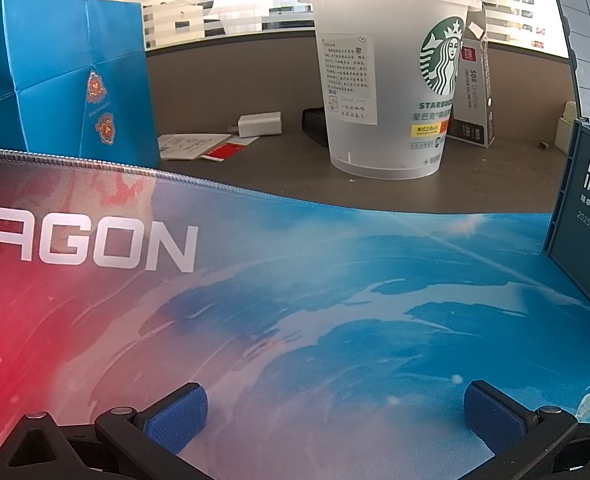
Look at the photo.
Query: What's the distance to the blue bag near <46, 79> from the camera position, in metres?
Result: About 0.181 m.
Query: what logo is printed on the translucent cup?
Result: green round Starbucks mermaid logo
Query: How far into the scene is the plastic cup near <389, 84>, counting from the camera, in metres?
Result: About 0.294 m.
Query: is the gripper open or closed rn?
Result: The gripper is open, with its two fingers wide apart.
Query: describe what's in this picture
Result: Two gripper fingers are over a red and blue printed mat on a desk, with a Starbucks cup, a blue bag or box, some cards and a few other boxes behind it.
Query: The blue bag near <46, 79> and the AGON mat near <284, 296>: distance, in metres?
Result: About 0.191 m.
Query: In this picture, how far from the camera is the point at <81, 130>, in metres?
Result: About 0.242 m.
